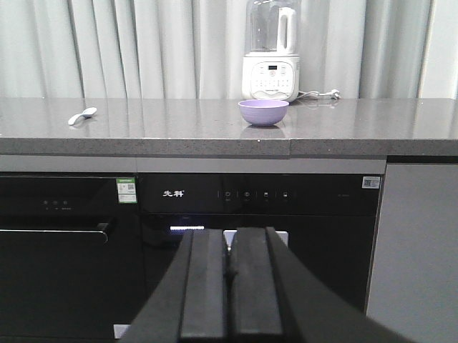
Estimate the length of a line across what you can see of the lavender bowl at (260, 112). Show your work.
True size ≈ 11.4 cm
Endpoints: (241, 112), (285, 112)
Apparent size = 285 − 241 = 44 px
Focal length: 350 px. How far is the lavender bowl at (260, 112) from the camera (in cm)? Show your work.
Depth = focal length × true size ÷ apparent size = 350 × 11.4 ÷ 44 = 90.7 cm
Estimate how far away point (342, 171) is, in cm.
85.1
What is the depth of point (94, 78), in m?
1.442
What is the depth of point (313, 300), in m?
0.075
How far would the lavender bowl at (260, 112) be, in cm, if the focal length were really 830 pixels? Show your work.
Depth = focal length × true size ÷ apparent size = 830 × 11.4 ÷ 44 = 215.0 cm
